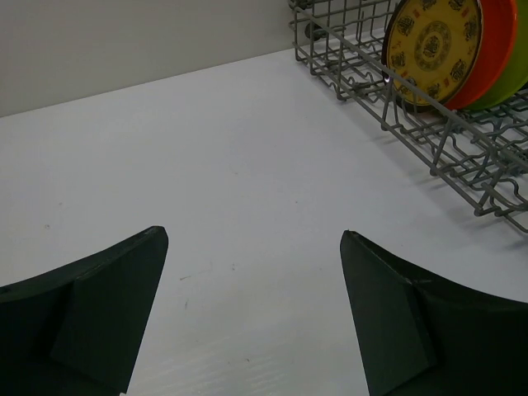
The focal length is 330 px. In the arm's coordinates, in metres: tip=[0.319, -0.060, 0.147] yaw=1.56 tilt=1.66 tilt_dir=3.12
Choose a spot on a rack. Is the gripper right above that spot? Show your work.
Rack: at (462, 148)
Spot straight below the gripper: (272, 346)
Gap right in the picture ≈ 0.222 m
Gap up in the picture ≈ 0.208 m
Picture right, in the arm's axes = (cos(yaw), sin(yaw)) = (cos(1.56), sin(1.56)) = (0.011, 1.000)
Picture up, in the arm's axes = (-sin(yaw), cos(yaw)) = (-1.000, 0.011)
Move = gap right × picture right + gap up × picture up = 0.222 × (0.011, 1.000) + 0.208 × (-1.000, 0.011) = (-0.206, 0.224) m
Goal = tip + move = (0.319, -0.060) + (-0.206, 0.224) = (0.113, 0.164) m
Length of the move = √((-0.206)² + 0.224²) = 0.304 m
Lined up (within 0.02 m)? 0.304 ≥ 0.02, so no
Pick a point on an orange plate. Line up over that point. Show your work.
Orange plate: at (493, 45)
Spot straight below the gripper: (272, 346)
Gap right in the picture ≈ 0.245 m
Gap up in the picture ≈ 0.262 m
Picture right, in the arm's axes = (cos(yaw), sin(yaw)) = (cos(1.56), sin(1.56)) = (0.011, 1.000)
Picture up, in the arm's axes = (-sin(yaw), cos(yaw)) = (-1.000, 0.011)
Move = gap right × picture right + gap up × picture up = 0.245 × (0.011, 1.000) + 0.262 × (-1.000, 0.011) = (-0.259, 0.248) m
Goal = tip + move = (0.319, -0.060) + (-0.259, 0.248) = (0.060, 0.188) m
Length of the move = √((-0.259)² + 0.248²) = 0.359 m
Lined up to begin with (within 0.02 m)? 0.359 ≥ 0.02, so no
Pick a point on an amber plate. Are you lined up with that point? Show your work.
Amber plate: at (434, 45)
Spot straight below the gripper: (272, 346)
Gap right in the picture ≈ 0.207 m
Gap up in the picture ≈ 0.313 m
Picture right, in the arm's axes = (cos(yaw), sin(yaw)) = (cos(1.56), sin(1.56)) = (0.011, 1.000)
Picture up, in the arm's axes = (-sin(yaw), cos(yaw)) = (-1.000, 0.011)
Move = gap right × picture right + gap up × picture up = 0.207 × (0.011, 1.000) + 0.313 × (-1.000, 0.011) = (-0.311, 0.210) m
Goal = tip + move = (0.319, -0.060) + (-0.311, 0.210) = (0.008, 0.150) m
Length of the move = √((-0.311)² + 0.210²) = 0.375 m
Lined up (within 0.02 m)? 0.375 ≥ 0.02, so no
